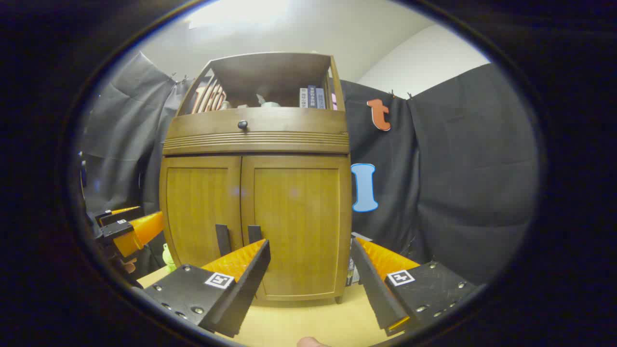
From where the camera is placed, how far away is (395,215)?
3.026 feet

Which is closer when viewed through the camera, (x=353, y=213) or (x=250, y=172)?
(x=250, y=172)

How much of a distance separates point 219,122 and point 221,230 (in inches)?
13.07

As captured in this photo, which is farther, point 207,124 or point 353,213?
point 353,213

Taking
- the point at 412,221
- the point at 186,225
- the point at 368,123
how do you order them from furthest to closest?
the point at 368,123, the point at 412,221, the point at 186,225

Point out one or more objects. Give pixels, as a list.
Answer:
- small green toy (169, 258)

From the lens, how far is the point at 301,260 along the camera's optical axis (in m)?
0.357

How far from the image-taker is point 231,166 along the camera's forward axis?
35.2 centimetres

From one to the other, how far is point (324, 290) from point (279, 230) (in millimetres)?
277

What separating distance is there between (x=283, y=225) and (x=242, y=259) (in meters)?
0.267

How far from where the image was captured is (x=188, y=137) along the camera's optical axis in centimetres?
33.4

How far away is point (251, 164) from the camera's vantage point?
0.362m

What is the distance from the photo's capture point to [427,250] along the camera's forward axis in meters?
0.629

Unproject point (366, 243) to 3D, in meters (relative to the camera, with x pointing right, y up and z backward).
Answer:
(0.055, -0.073, -0.131)

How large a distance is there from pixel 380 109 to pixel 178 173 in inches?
54.09

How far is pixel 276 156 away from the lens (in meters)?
0.373

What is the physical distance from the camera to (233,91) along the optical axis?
28.54 inches

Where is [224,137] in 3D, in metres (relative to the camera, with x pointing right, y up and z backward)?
(-0.228, 0.121, -0.355)
